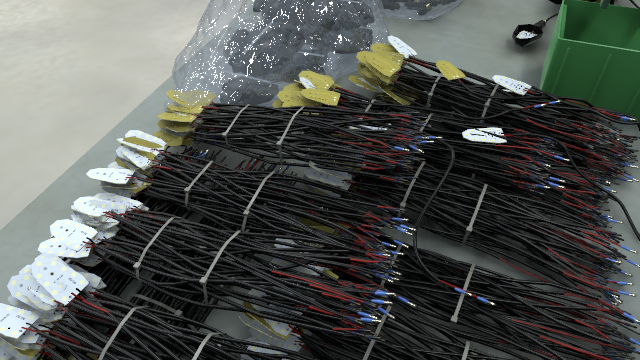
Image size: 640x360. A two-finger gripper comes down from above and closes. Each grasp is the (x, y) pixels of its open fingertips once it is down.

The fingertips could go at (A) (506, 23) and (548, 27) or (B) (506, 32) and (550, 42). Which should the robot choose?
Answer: B

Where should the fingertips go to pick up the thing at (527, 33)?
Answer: [[509, 33], [546, 41]]

